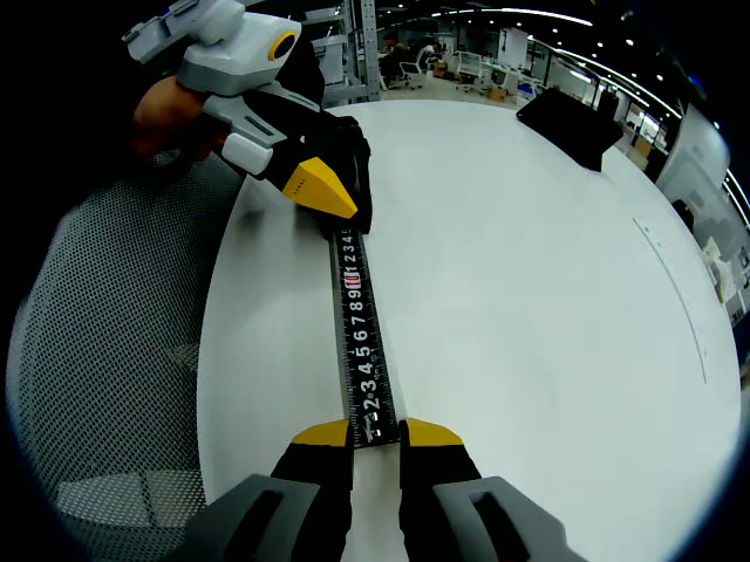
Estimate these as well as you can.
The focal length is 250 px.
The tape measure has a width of 1 inch.
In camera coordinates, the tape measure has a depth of 4 inches.
